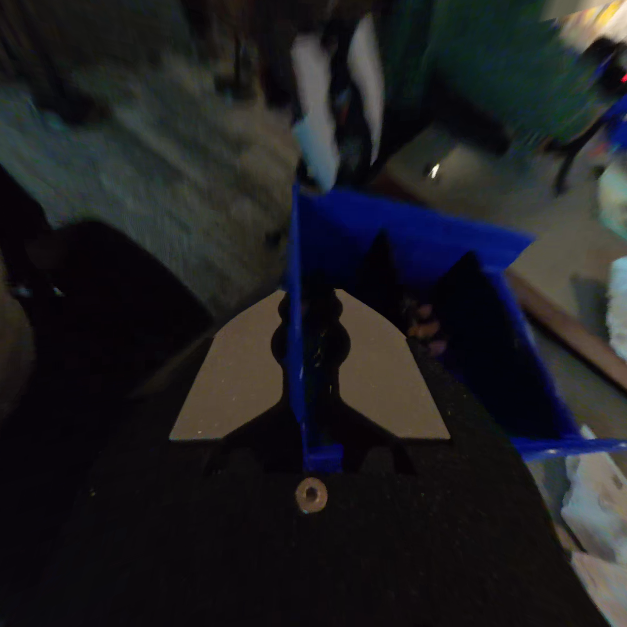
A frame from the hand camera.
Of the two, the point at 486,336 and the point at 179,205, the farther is the point at 179,205.
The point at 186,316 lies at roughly 12 inches from the camera.
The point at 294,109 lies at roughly 7 inches from the camera.
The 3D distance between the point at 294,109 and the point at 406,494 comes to 9 inches.
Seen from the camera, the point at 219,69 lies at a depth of 64 inches.
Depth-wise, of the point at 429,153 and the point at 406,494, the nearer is the point at 406,494.
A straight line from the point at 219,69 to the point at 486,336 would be 86 inches long.
